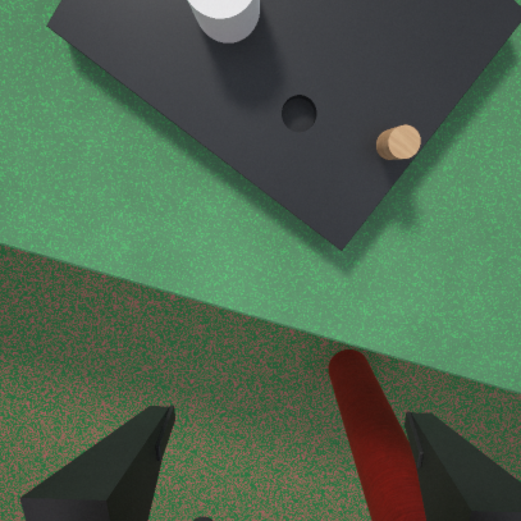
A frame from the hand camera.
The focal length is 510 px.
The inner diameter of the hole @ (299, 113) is 21 mm.
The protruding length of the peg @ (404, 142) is 32 mm.
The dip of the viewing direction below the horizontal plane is 80 degrees.
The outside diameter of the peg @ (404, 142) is 17 mm.
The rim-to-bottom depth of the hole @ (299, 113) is 14 mm.
